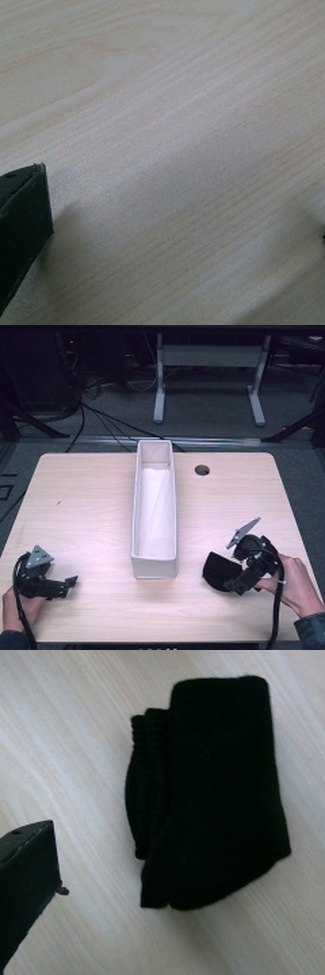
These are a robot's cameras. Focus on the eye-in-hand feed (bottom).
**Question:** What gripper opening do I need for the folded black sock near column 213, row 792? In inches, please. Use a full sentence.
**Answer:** From the image, the width of the folded black sock near column 213, row 792 is estimated at 3.0 in.

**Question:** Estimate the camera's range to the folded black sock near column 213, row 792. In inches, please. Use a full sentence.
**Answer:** Along the camera's viewing axis, the folded black sock near column 213, row 792 is 4.8 in out.

